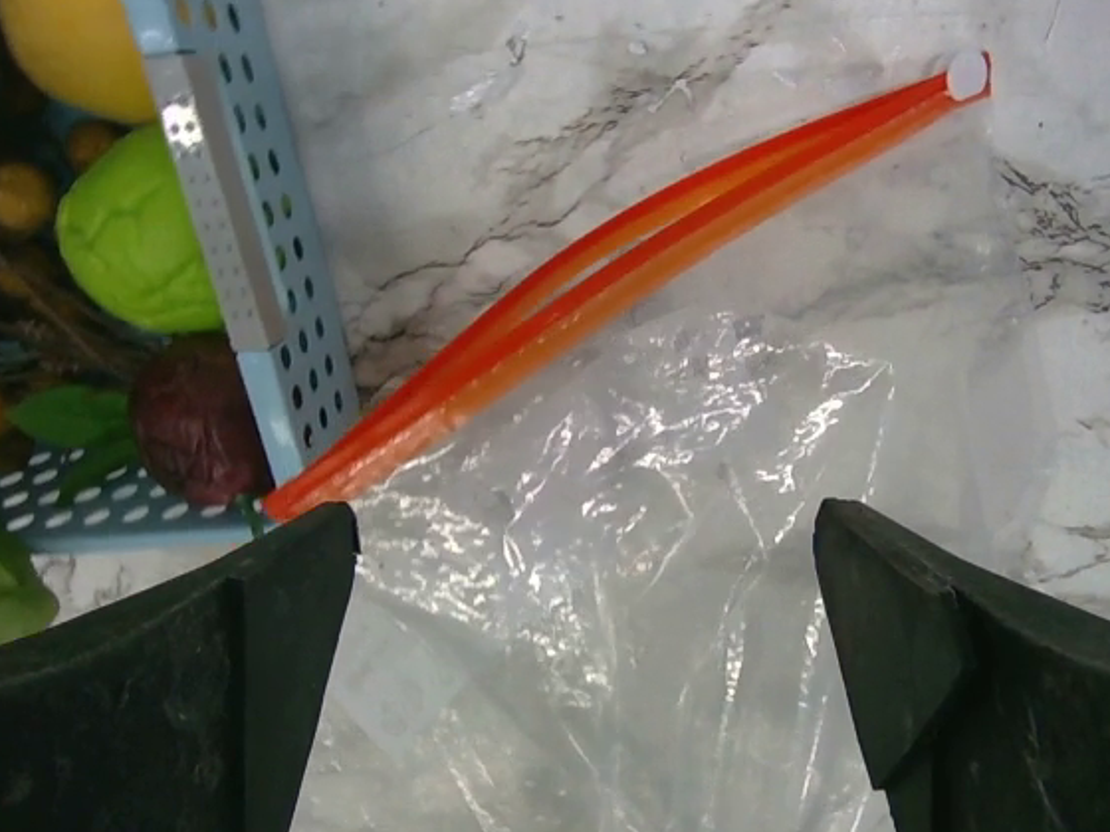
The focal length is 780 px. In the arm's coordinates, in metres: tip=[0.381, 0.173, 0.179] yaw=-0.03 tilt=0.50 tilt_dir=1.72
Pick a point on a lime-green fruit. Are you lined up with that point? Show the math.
Lime-green fruit: pixel (125, 228)
Spot straight below the gripper: (634, 307)
Error right in the image ≈ -0.149 m
Error up in the image ≈ 0.039 m
Image right, in the arm's axes = (cos(yaw), sin(yaw)) = (cos(-0.03), sin(-0.03)) = (1.000, -0.030)
Image up, in the arm's axes = (-sin(yaw), cos(yaw)) = (0.030, 1.000)
Move = error right × image right + error up × image up = -0.149 × (1.000, -0.030) + 0.039 × (0.030, 1.000) = (-0.148, 0.043) m
New position = tip + move = (0.381, 0.173) + (-0.148, 0.043) = (0.233, 0.216) m
Length of the move = √((-0.148)² + 0.043²) = 0.154 m
Lined up (within 0.02 m)? 0.154 ≥ 0.02, so no
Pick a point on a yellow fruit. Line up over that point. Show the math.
Yellow fruit: pixel (18, 197)
Spot straight below the gripper: (634, 307)
Error right in the image ≈ -0.190 m
Error up in the image ≈ 0.046 m
Image right, in the arm's axes = (cos(yaw), sin(yaw)) = (cos(-0.03), sin(-0.03)) = (1.000, -0.030)
Image up, in the arm's axes = (-sin(yaw), cos(yaw)) = (0.030, 1.000)
Move = error right × image right + error up × image up = -0.190 × (1.000, -0.030) + 0.046 × (0.030, 1.000) = (-0.189, 0.052) m
New position = tip + move = (0.381, 0.173) + (-0.189, 0.052) = (0.192, 0.225) m
Length of the move = √((-0.189)² + 0.052²) = 0.196 m
Lined up to begin with (within 0.02 m)? 0.196 ≥ 0.02, so no
